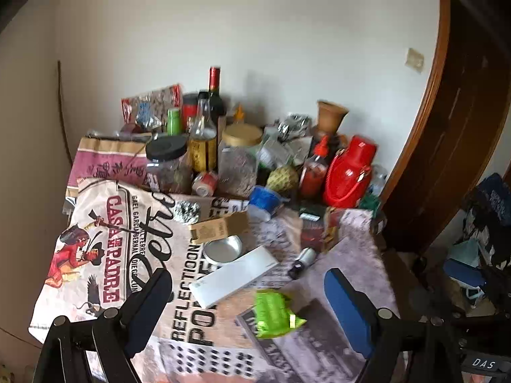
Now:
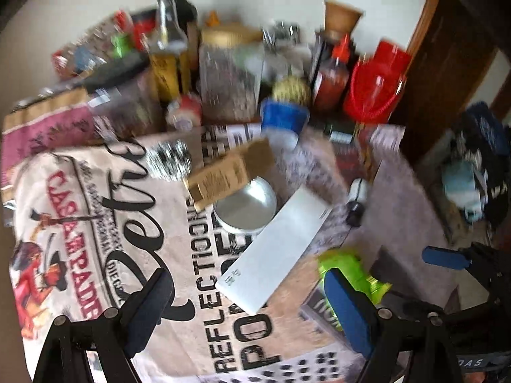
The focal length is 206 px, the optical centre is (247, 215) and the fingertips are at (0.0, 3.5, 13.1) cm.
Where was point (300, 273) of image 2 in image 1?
[243, 297]
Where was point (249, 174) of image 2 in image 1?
[228, 232]
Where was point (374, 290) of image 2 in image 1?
[291, 320]
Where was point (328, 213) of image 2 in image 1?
[274, 265]
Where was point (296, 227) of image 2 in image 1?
[247, 268]
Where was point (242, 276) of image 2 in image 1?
[205, 284]
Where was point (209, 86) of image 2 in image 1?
[223, 170]
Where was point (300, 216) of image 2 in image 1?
[253, 263]
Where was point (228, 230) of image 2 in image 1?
[209, 261]
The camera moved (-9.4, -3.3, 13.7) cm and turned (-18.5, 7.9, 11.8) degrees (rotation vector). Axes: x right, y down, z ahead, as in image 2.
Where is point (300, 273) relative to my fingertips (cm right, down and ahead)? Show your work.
In image 1: (243, 297)
Lens distortion: small
With the camera's turn undone = (243, 297) rotated by (18.5, -7.9, -11.8) degrees = (225, 229)
Parallax in x = 225 - 300 = -75 px
Pixels from centre = 225 - 247 = -22 px
Depth = (focal length * move right - pixels from centre * move ahead) / parallax = (206 * (-9.4) - (-22) * 13.7) / (-75) = (-1936.4 - (-301.4)) / (-75) = -1635 / (-75) = 21.8 cm
Right of the camera ~ 5.9 cm
Down from the camera ~ 6.6 cm
From the fingertips = (right, down, depth) - fingertips = (5.9, 6.6, 21.8) - (0.0, 3.5, 13.1) = (5.9, 3.1, 8.7) cm
Between the fingers? no
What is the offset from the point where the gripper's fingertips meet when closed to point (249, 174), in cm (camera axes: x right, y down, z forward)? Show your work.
In image 1: (228, 232)
Lens distortion: small
With the camera's turn undone = (228, 232) rotated by (18.5, -7.9, -11.8) degrees = (195, 171)
Parallax in x = 195 - 249 = -54 px
Pixels from centre = 195 - 247 = -52 px
Depth = (focal length * move right - pixels from centre * move ahead) / parallax = (206 * (-9.4) - (-52) * 13.7) / (-54) = (-1936.4 - (-712.4)) / (-54) = -1224 / (-54) = 22.7 cm
Right of the camera = (x - centre x) * depth / focal length = (249 - 247) * 22.7 / 206 = 0.2 cm
Down from the camera = (y - centre y) * depth / focal length = (174 - 215) * 22.7 / 206 = -4.5 cm
From the fingertips = (right, down, depth) - fingertips = (0.2, -4.5, 22.7) - (0.0, 3.5, 13.1) = (0.2, -8.0, 9.6) cm
Between the fingers? no
